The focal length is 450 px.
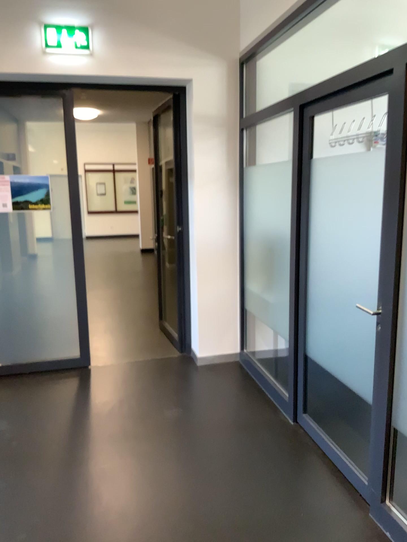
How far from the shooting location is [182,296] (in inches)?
171

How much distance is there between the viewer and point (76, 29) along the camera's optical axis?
3428mm

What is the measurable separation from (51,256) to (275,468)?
252 cm

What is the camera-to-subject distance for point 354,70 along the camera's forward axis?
86.3 inches

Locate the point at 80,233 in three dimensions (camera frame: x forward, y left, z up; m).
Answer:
(3.94, 1.06, 0.28)

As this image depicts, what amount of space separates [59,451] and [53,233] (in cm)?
186

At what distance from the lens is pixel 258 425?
3.05 m

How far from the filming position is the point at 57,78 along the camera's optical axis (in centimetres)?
344

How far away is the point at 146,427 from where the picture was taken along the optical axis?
3.03m

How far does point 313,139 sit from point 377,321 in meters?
1.30

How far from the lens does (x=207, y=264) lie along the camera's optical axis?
398 centimetres

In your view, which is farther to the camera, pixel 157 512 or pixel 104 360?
pixel 104 360

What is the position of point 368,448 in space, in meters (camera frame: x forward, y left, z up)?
(2.19, -0.80, -0.89)

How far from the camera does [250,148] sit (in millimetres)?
3924

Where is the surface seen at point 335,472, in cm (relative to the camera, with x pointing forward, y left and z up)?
(254, -74, -116)

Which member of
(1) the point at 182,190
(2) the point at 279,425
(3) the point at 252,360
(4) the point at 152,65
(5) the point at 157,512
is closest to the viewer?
(5) the point at 157,512

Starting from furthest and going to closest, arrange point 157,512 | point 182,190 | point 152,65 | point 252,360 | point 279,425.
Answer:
point 182,190 > point 252,360 > point 152,65 > point 279,425 > point 157,512

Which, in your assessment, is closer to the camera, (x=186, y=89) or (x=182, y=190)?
(x=186, y=89)

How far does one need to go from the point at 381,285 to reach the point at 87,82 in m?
2.74

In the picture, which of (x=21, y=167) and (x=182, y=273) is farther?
(x=182, y=273)

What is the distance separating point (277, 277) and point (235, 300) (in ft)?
1.72

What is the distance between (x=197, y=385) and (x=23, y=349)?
158cm

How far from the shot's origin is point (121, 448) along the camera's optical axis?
280 centimetres
